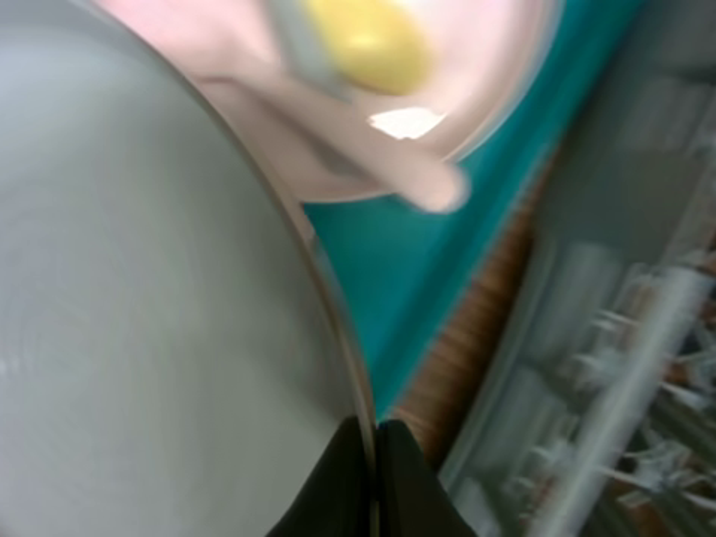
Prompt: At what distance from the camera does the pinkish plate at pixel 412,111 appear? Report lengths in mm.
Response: Its depth is about 203 mm.

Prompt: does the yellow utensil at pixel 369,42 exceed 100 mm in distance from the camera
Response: Yep

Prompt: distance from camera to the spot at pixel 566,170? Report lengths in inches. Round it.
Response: Somewhere near 8 in.

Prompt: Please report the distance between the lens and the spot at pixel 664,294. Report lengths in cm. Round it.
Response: The camera is 14 cm from the spot at pixel 664,294.

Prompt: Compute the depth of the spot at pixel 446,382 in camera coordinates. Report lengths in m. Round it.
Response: About 0.24 m from the camera.

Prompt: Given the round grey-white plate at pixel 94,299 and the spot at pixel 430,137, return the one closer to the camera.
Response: The round grey-white plate at pixel 94,299 is the nearer one.

